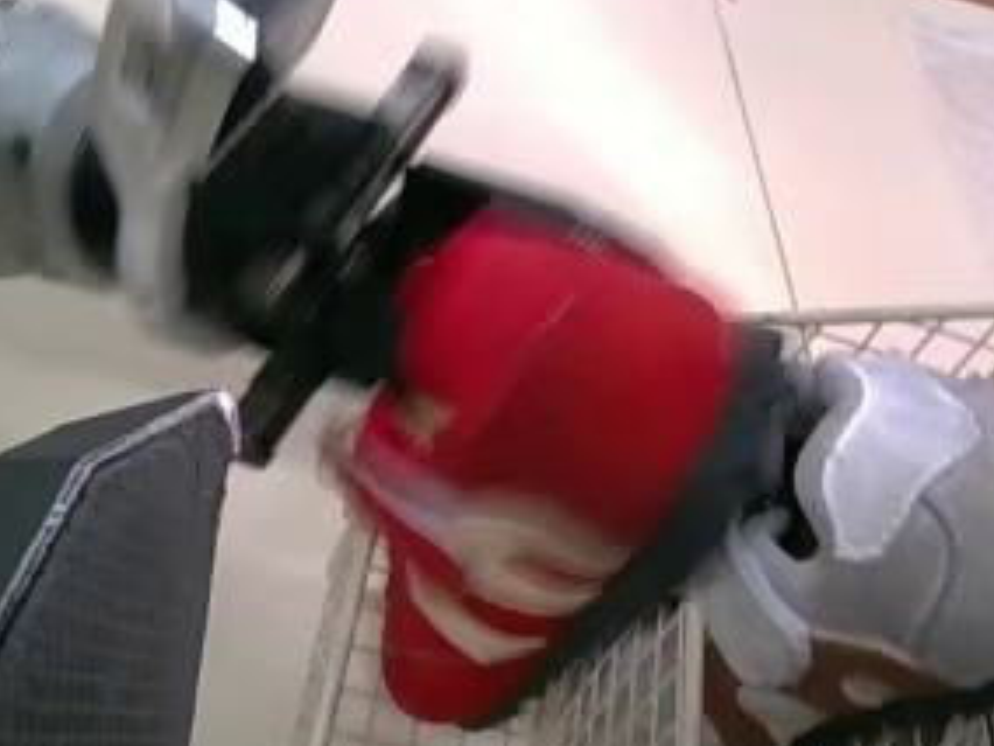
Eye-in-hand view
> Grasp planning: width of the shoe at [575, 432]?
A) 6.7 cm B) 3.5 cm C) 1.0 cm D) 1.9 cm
A
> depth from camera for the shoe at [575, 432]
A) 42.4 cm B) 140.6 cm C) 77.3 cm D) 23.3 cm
D
